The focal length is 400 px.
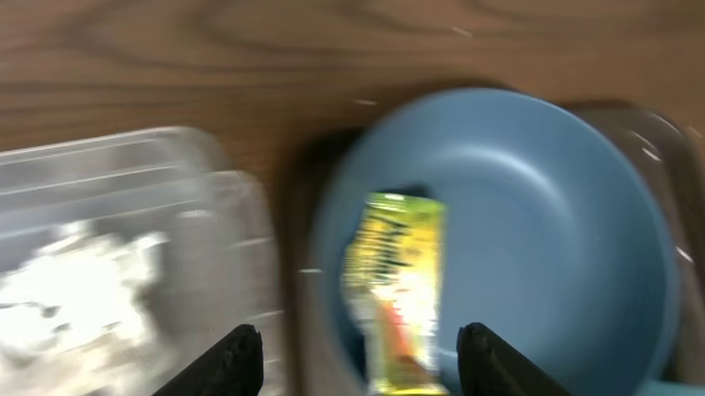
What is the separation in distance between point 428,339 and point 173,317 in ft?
0.511

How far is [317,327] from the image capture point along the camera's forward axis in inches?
9.84

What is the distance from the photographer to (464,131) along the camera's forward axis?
0.260 m

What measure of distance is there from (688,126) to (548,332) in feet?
0.646

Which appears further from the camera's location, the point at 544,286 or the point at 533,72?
the point at 533,72

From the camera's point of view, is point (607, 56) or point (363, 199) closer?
point (363, 199)

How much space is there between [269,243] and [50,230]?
0.439ft

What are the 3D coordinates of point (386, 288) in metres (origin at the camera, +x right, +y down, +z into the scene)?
(0.021, 0.055, 0.244)

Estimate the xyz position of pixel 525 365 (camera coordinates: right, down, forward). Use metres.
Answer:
(0.031, 0.030, 0.071)

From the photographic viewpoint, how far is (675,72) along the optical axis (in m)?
0.310

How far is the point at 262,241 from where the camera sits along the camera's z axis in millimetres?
258

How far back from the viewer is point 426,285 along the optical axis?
24.5cm

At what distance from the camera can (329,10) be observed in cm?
29.9

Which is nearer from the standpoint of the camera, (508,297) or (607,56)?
(508,297)

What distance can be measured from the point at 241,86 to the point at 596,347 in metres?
0.282

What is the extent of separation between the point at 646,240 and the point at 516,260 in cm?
7.4

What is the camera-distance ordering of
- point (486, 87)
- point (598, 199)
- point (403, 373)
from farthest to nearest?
1. point (486, 87)
2. point (598, 199)
3. point (403, 373)

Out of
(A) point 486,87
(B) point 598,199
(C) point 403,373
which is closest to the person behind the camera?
(C) point 403,373

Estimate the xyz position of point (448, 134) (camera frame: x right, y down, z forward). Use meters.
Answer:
(0.062, -0.041, 0.260)

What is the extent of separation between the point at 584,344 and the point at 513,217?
8.9 centimetres

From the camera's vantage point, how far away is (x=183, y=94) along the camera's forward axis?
27.6 cm

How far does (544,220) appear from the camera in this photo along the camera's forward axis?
0.269 metres

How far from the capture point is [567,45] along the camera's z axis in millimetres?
308
